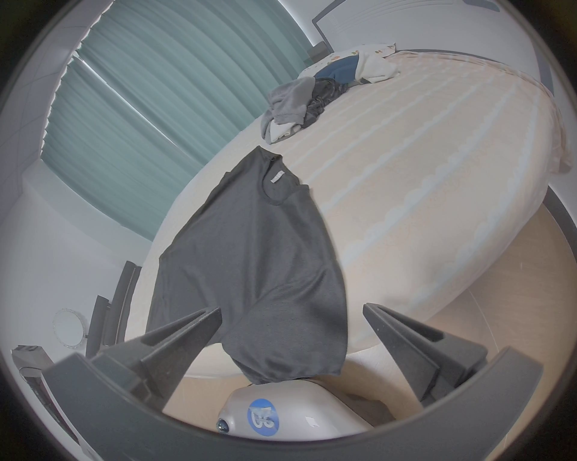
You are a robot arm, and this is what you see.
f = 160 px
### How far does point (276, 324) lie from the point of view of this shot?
About 15.6 cm

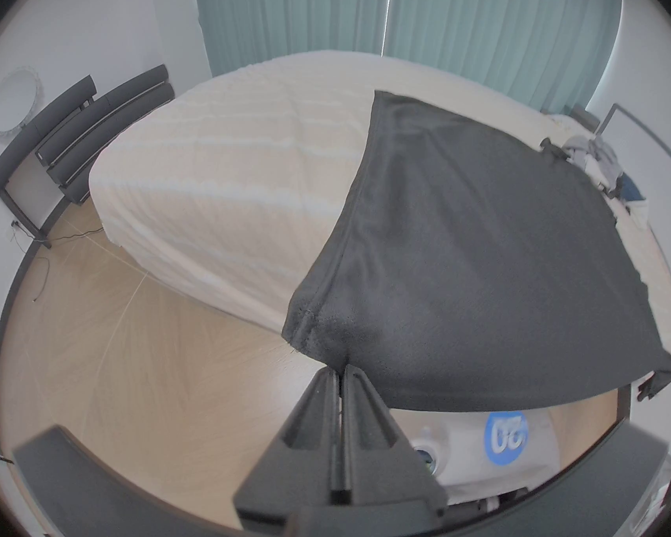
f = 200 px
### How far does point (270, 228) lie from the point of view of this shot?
About 17.5 cm

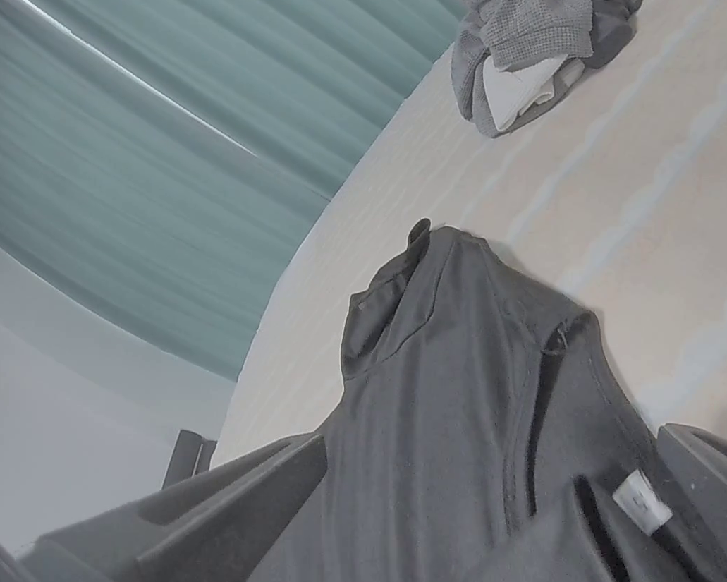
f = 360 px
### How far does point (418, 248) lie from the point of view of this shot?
About 33.3 cm

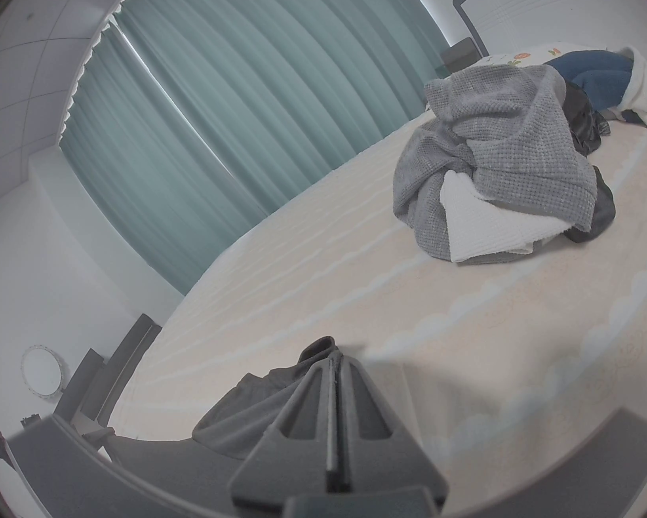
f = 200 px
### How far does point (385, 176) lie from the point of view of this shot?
About 44.7 cm

